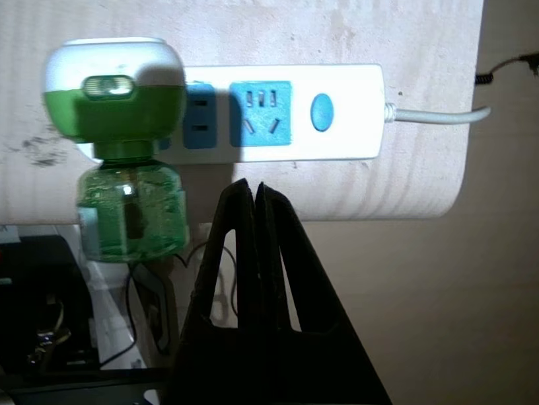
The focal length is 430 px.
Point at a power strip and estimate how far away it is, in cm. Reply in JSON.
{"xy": [269, 112], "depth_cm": 25.4}
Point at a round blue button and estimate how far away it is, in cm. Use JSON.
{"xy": [322, 104], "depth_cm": 25.2}
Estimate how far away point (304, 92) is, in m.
0.253
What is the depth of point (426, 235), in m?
1.156
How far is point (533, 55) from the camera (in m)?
1.240
